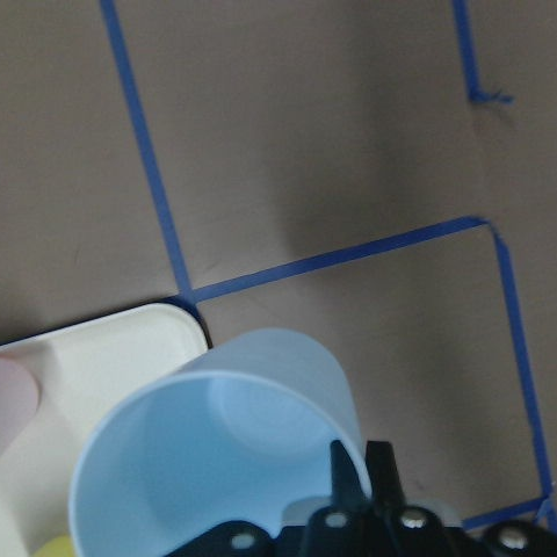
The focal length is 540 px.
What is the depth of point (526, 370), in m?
0.436
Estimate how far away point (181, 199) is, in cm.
40.3
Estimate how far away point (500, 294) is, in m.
0.427
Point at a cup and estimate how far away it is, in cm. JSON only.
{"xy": [222, 441], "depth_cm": 20.4}
